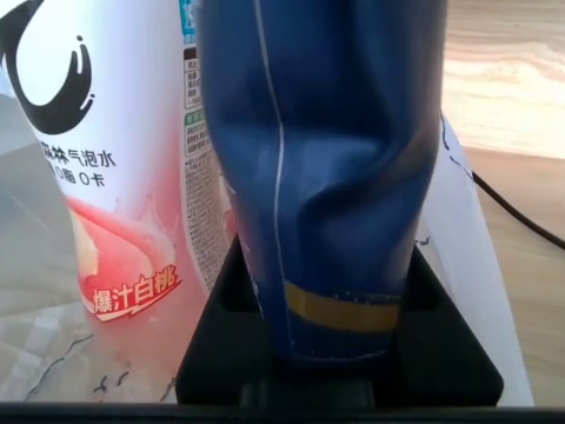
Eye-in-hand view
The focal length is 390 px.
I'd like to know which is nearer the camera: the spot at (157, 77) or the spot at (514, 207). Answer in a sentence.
Between the spot at (157, 77) and the spot at (514, 207), the lens is nearest to the spot at (157, 77).
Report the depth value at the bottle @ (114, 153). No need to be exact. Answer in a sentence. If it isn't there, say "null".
In this image, the depth of the bottle @ (114, 153) is roughly 11 centimeters.
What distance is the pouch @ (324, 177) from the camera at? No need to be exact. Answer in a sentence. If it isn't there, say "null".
The camera sees the pouch @ (324, 177) at a depth of 5 centimeters.
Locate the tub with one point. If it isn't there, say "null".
null
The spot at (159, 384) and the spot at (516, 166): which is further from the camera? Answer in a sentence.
Comparing the spot at (516, 166) and the spot at (159, 384), the more distant object is the spot at (516, 166).
